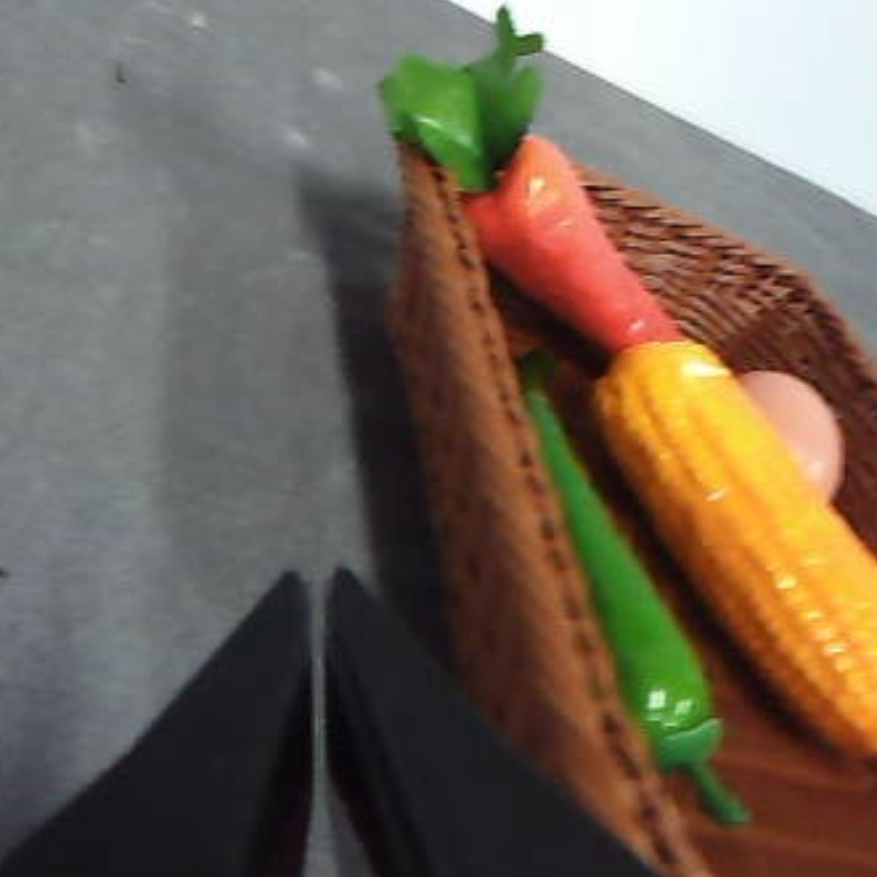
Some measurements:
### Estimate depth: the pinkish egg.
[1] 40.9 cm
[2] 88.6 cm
1

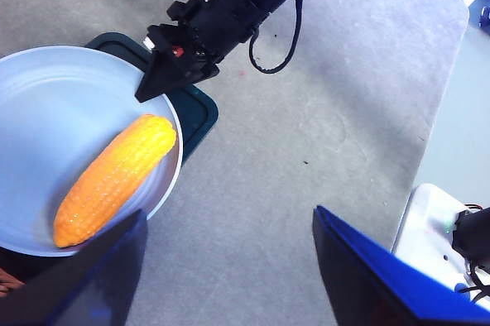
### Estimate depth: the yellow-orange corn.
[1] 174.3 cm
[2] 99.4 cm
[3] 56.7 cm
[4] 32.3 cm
4

